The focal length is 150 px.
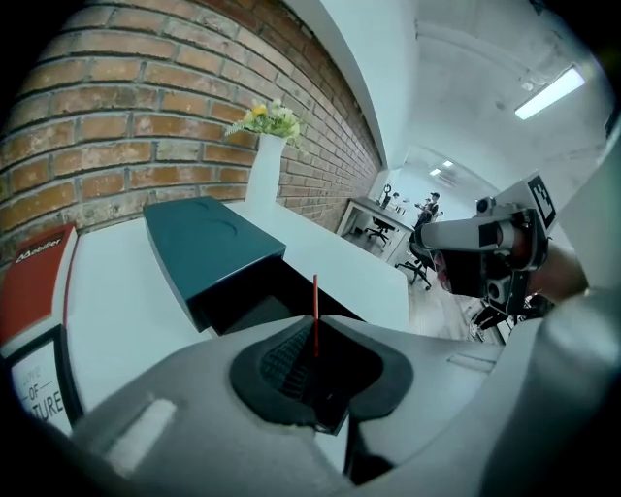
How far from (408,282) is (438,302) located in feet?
1.920

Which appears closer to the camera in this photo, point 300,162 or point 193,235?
point 193,235

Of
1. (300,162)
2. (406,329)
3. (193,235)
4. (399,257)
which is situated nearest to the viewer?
(193,235)

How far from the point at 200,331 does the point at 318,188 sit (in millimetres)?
971

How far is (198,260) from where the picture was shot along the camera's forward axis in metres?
0.139

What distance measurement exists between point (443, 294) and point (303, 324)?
3.118 meters

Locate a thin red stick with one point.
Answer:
(315, 305)

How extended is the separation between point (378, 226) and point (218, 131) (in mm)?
3297

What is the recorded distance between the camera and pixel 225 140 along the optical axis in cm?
32.9

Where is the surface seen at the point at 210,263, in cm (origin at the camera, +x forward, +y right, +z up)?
(14.2, -11.2, -1.9)

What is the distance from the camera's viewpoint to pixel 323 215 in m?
1.270

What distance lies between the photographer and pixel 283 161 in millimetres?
570

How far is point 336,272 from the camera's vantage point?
0.327 metres

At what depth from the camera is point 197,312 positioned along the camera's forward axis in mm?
115

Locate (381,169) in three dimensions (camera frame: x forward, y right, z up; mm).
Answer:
(2438, 1316, 1457)

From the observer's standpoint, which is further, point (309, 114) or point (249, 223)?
point (309, 114)

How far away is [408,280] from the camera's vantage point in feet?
6.669

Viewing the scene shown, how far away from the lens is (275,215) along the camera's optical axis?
0.485m
